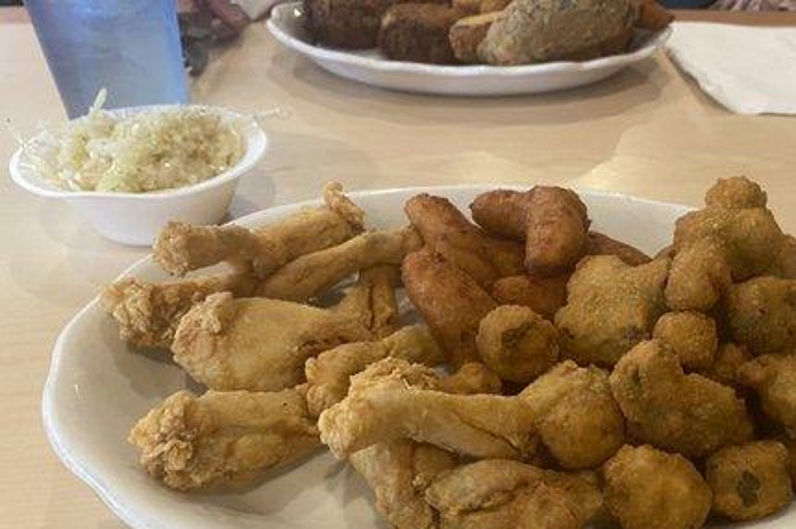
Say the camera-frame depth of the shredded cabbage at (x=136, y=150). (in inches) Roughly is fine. I'd say 24 in.
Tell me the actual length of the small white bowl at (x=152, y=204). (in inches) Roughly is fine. around 4 in
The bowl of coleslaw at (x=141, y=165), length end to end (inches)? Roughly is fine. close to 5 in
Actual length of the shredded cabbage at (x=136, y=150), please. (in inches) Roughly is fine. 4 in.
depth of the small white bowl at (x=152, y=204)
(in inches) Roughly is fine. About 24 in.
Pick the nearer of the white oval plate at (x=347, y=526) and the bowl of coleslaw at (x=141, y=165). The white oval plate is nearer.
